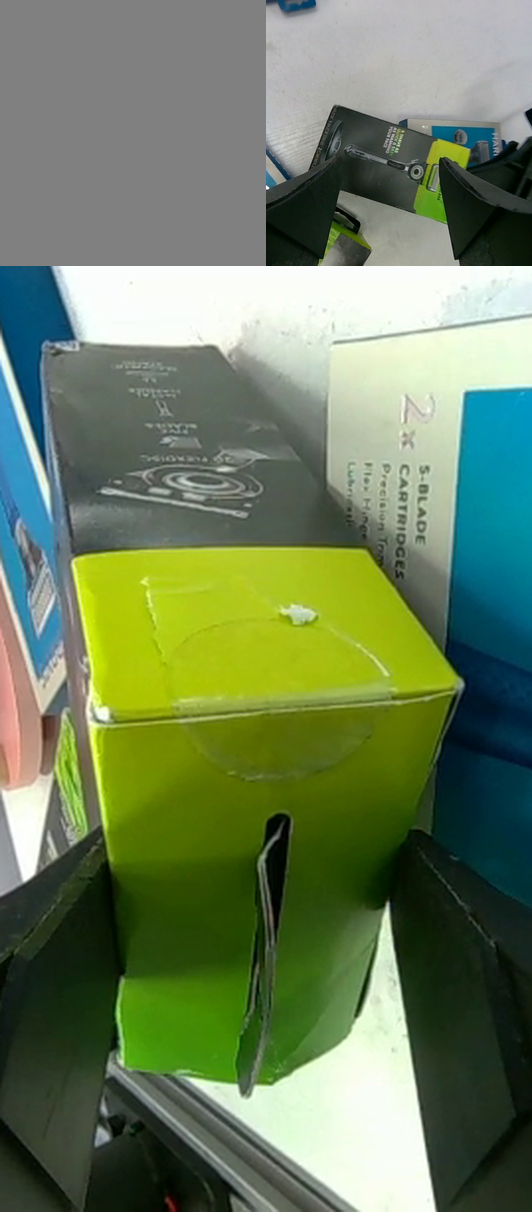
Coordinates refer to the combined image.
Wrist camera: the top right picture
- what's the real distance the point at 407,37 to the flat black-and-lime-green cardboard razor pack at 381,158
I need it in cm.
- 23.5 centimeters
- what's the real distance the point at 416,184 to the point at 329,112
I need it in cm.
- 16.5 centimeters
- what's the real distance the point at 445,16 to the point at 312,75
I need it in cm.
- 28.1 centimeters
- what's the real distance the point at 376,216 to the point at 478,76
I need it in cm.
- 32.9 centimeters
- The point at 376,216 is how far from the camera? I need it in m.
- 0.330 meters
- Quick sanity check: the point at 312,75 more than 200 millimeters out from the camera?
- yes
